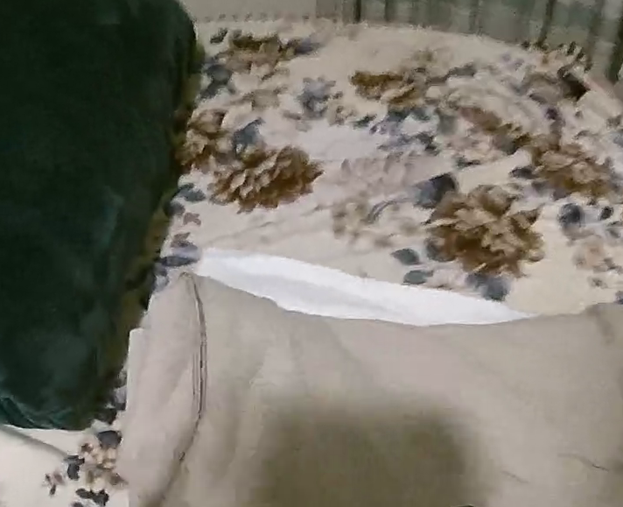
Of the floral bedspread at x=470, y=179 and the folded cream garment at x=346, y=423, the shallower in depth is the folded cream garment.
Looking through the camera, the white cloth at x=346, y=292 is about thirty-five centimetres away.
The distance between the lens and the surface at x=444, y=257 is fifty-nine centimetres.
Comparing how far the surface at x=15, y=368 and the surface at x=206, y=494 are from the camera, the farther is the surface at x=15, y=368.
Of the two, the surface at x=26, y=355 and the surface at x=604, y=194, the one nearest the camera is the surface at x=26, y=355.
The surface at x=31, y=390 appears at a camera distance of thirty-seven centimetres.
